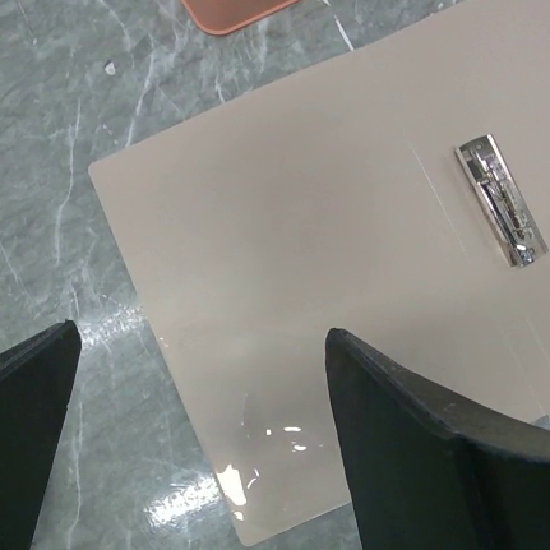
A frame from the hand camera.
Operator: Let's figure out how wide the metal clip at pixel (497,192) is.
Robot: 3.0 cm
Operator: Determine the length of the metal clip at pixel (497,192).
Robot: 10.1 cm
